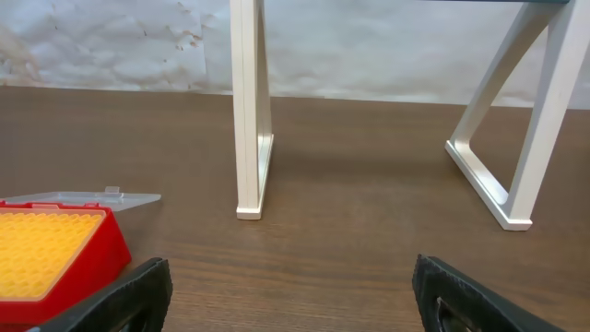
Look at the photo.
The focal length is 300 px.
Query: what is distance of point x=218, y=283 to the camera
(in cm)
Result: About 26.6 cm from the camera.
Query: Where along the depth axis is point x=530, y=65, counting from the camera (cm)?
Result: 56.0 cm.
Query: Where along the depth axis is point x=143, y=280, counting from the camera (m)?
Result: The depth is 0.086 m.
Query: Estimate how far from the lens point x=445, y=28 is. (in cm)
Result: Depth: 52.7 cm.
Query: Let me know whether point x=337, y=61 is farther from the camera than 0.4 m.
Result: Yes.
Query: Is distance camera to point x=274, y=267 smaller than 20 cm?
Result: No.
